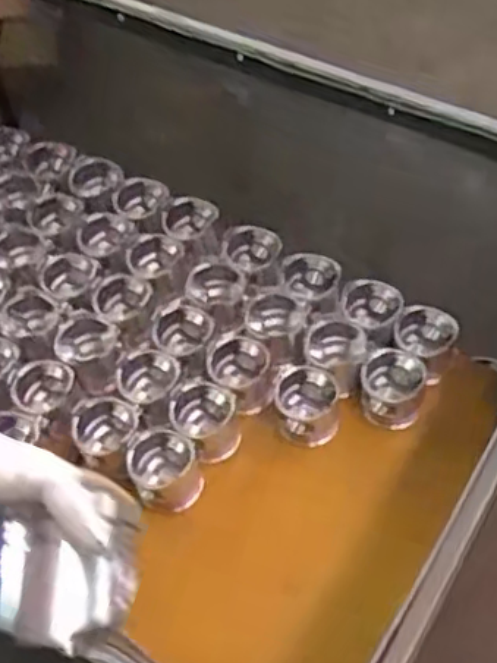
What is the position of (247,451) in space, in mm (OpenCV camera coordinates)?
(-2, 171, 1168)

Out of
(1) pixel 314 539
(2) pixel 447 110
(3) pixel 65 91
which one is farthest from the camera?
(3) pixel 65 91

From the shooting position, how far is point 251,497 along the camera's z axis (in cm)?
112.7

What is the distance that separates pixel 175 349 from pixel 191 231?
0.231 m

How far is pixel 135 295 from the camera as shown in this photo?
1.260 meters

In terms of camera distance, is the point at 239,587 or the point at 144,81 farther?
the point at 144,81

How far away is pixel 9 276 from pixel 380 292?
56.9 centimetres

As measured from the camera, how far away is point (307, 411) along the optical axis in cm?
111.4

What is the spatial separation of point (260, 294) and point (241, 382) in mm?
154

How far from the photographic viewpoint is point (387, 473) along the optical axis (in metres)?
1.129

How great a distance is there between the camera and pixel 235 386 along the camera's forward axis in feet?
3.831

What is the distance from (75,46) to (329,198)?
29.41 inches

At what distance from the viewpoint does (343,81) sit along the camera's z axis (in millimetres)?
1035

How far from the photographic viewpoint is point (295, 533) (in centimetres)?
109.0

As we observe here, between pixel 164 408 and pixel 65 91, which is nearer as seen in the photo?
pixel 164 408

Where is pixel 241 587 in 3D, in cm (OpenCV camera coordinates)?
(-1.0, 33.0, 104.0)

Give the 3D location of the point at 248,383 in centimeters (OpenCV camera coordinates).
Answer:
(0.0, 7.4, 116.6)

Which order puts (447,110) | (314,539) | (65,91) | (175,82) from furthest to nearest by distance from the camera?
(65,91) > (175,82) > (314,539) > (447,110)

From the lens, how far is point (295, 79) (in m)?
1.063

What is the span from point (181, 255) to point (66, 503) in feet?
2.738

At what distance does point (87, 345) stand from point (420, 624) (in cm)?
73.2

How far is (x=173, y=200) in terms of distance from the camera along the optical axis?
136.3 centimetres
